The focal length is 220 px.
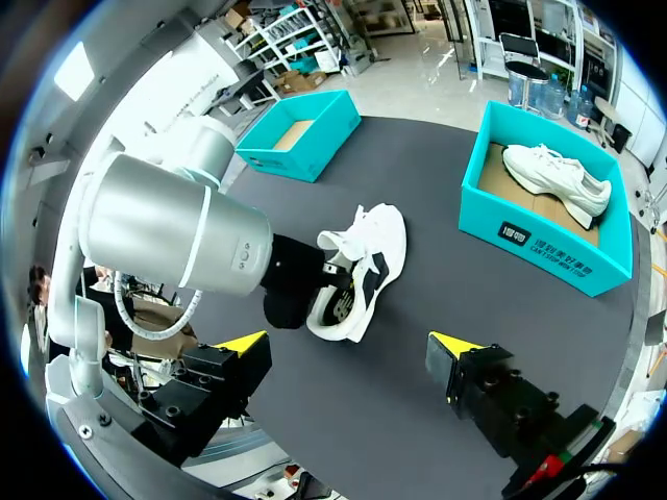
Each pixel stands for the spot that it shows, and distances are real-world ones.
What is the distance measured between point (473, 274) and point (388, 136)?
46.1 cm

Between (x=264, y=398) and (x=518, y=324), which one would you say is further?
(x=264, y=398)

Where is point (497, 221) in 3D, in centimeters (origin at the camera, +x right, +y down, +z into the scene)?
(24.7, -5.9, 30.3)

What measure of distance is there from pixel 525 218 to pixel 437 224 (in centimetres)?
20.3

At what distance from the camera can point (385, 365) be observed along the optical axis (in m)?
0.375

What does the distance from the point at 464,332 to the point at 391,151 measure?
487 millimetres

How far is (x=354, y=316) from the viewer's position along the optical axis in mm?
359

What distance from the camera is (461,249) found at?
1.298 feet

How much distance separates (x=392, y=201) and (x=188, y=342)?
57.49 inches

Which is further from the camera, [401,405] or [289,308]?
[401,405]

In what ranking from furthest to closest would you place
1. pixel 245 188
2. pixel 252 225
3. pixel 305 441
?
1. pixel 245 188
2. pixel 305 441
3. pixel 252 225

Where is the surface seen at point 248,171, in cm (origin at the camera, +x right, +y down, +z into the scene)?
(-43.8, -36.8, 82.7)

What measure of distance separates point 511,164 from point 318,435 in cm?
73.6

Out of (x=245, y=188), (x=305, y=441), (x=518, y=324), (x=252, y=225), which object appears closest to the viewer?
(x=252, y=225)

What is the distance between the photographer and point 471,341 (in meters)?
0.329

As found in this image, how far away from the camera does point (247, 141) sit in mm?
706

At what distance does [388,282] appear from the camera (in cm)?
42.0

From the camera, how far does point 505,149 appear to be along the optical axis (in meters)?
0.361

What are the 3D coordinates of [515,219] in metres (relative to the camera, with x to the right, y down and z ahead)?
(0.258, -0.058, 0.268)

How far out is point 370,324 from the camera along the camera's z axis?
0.414 meters

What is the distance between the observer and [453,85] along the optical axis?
1648 millimetres

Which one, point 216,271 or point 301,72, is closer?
point 216,271

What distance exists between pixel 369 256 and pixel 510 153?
39.8cm
